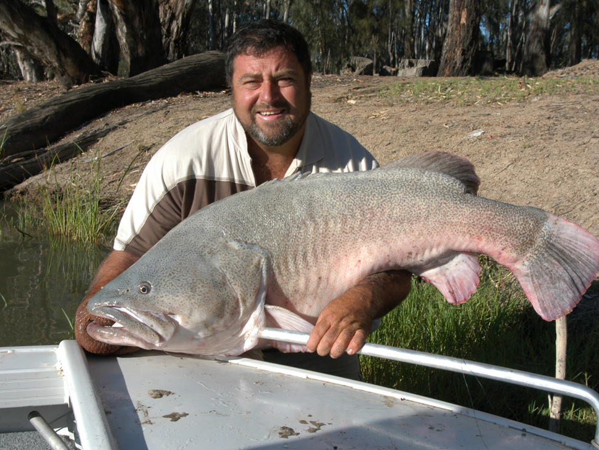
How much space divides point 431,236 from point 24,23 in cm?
1382

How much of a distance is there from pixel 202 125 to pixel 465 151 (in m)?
4.46

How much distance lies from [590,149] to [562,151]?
28 centimetres

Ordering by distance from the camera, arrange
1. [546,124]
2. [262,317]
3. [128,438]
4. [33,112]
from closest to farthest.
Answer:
1. [128,438]
2. [262,317]
3. [546,124]
4. [33,112]

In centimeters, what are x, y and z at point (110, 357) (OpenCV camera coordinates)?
(-73, 51, 205)

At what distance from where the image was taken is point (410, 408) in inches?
69.7

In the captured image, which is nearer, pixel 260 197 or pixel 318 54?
pixel 260 197

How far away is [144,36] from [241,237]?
13.8m

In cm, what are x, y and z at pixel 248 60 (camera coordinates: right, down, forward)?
(-27, -87, 280)

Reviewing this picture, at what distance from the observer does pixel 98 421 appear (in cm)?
150

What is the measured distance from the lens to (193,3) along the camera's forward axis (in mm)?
14888

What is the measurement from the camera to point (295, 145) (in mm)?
2978

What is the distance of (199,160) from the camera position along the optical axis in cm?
277

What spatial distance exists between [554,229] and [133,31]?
14.2 metres

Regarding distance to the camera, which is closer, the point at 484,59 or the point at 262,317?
the point at 262,317

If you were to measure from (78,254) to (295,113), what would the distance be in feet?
14.9

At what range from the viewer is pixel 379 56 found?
3285 cm

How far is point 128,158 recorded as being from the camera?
30.2ft

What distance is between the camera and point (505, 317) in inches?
150

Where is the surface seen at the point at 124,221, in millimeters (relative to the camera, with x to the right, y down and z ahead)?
(-920, -16, 2787)

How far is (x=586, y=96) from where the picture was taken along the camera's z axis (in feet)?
26.5

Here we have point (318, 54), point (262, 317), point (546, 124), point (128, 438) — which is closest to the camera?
point (128, 438)

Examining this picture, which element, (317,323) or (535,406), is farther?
(535,406)
